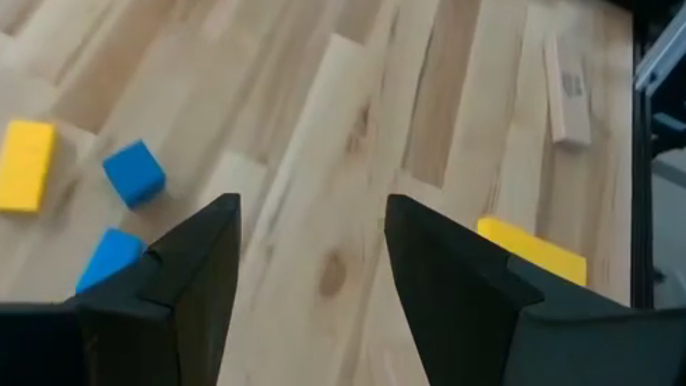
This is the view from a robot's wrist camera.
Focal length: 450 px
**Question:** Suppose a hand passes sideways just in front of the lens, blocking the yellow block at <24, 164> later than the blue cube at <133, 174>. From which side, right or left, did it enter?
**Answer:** right

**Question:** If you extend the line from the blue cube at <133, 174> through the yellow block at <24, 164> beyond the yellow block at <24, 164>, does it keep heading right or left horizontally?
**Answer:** left

